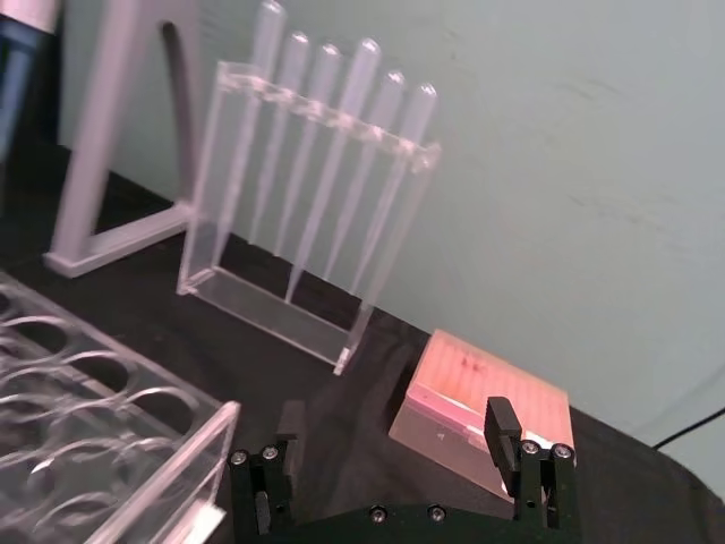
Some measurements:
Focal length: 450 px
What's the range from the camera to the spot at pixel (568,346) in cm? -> 70.7cm
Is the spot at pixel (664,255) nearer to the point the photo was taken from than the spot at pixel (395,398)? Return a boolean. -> false
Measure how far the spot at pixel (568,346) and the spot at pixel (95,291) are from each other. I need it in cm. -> 65.4cm
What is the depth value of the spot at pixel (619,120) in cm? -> 57.5cm
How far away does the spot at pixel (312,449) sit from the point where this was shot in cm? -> 28.8cm
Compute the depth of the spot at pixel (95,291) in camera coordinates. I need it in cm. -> 35.4cm
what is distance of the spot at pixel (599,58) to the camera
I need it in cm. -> 55.9cm
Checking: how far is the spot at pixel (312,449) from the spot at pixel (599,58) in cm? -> 57.8cm
